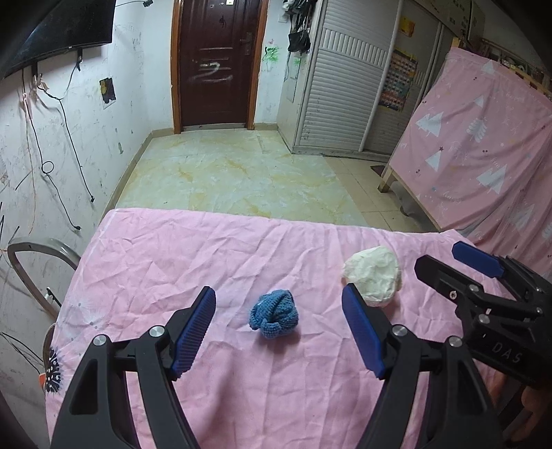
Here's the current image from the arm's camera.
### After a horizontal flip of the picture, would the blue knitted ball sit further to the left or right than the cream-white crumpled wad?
Right.

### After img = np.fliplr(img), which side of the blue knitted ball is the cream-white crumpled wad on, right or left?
Left.

